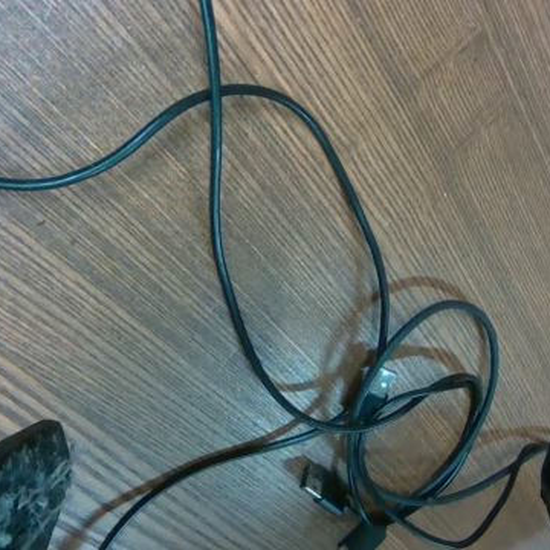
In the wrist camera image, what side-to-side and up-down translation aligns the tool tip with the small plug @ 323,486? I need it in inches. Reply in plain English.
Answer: For a straight-on approach to the small plug @ 323,486, shift the end effector 0.2 inches right and 4.8 inches down.
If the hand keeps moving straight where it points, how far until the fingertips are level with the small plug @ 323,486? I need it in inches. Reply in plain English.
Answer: The approach-axis offset between the TCP and the small plug @ 323,486 is 3.8 inches.
